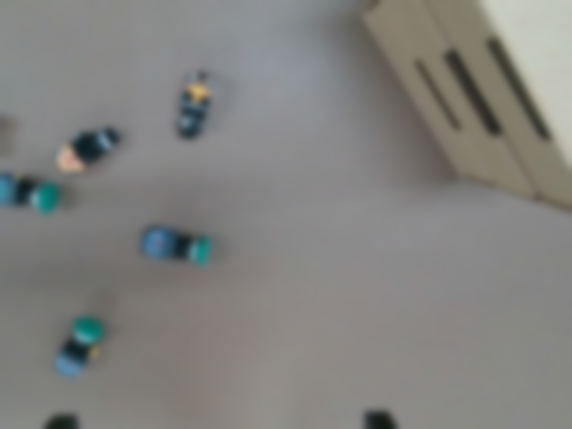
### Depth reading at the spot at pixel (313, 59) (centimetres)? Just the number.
59

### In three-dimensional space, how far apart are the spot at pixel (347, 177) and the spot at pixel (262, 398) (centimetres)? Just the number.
33

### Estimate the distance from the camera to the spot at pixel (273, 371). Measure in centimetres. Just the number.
67

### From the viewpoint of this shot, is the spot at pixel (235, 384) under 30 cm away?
no

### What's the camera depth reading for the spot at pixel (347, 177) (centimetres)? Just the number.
62

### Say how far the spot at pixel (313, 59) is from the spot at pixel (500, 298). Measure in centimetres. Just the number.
41

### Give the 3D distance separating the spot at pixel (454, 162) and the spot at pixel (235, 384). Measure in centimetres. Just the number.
42

